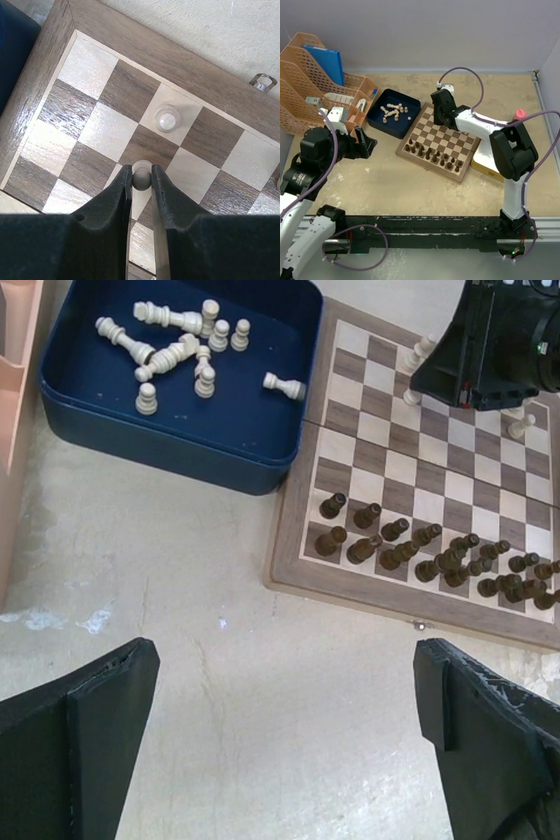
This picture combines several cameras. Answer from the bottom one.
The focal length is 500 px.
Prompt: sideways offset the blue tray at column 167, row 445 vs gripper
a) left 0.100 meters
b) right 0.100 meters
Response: a

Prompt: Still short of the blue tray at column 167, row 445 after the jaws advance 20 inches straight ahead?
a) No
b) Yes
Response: a

